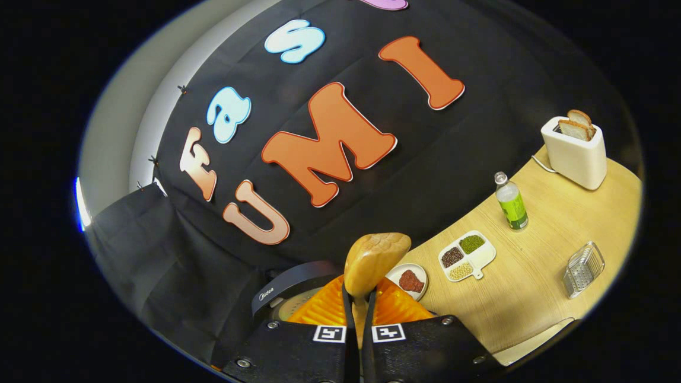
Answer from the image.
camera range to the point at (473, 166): 0.51 m
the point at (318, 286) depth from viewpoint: 0.21 m
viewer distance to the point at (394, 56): 0.41 m
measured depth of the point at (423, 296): 0.44 m
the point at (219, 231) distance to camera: 0.86 m
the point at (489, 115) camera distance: 0.42 m
